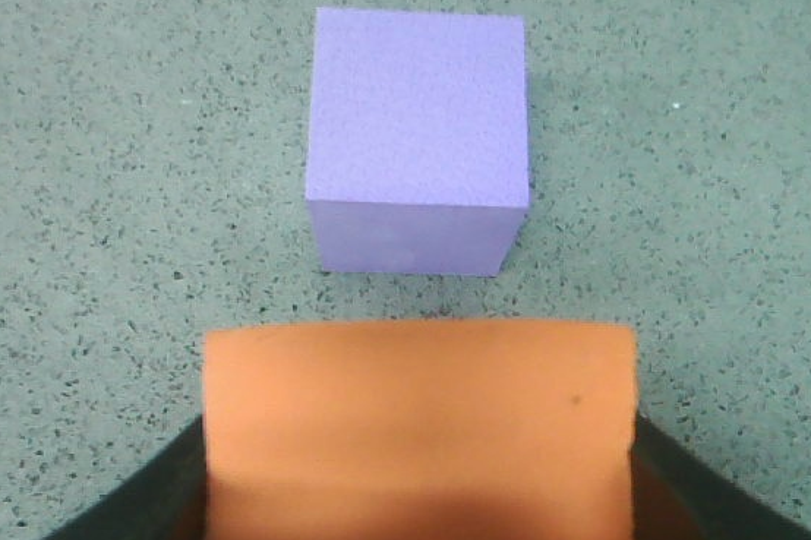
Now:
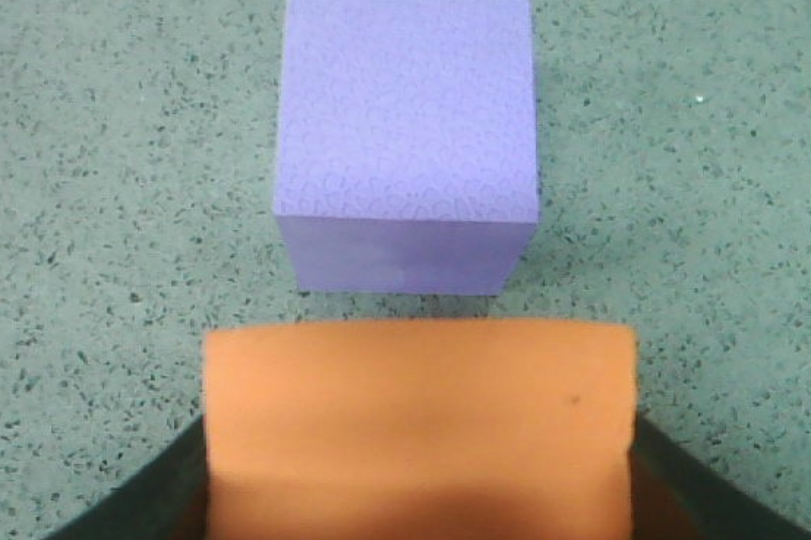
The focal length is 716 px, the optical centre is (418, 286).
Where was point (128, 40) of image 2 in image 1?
[170, 51]
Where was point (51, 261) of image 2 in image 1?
[104, 243]
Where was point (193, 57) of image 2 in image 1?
[228, 67]
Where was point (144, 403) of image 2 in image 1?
[186, 366]
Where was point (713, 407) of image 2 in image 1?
[683, 375]
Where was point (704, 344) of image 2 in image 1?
[677, 319]
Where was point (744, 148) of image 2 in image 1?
[715, 149]
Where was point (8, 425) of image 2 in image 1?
[68, 384]
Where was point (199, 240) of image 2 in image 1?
[234, 226]
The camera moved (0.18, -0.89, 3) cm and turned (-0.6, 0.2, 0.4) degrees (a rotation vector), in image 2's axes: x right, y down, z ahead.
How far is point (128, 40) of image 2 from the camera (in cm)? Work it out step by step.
Match in image 1: (170, 51)
Lens distortion: small
Corrected for the turn = (170, 51) rotated by (0.6, -0.2, -0.4) degrees = (165, 44)
Disparity in x = 165 - 128 = 37 px
Pixels from centre = 165 - 418 = -253 px
Depth = (focal length × move right - pixels from centre × move ahead) / disparity = (716 × 0.18 - (-253) × 3) / 37 = (128.88 - (-759)) / 37 = 887.88 / 37 = 24.0 cm
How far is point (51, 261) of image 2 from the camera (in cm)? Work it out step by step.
Match in image 1: (104, 243)
Lens distortion: small
Corrected for the turn = (104, 243) rotated by (0.6, -0.2, -0.4) degrees = (100, 238)
Disparity in x = 100 - 51 = 49 px
Pixels from centre = 100 - 418 = -318 px
Depth = (focal length × move right - pixels from centre × move ahead) / disparity = (716 × 0.18 - (-318) × 3) / 49 = (128.88 - (-954)) / 49 = 1082.88 / 49 = 22.1 cm
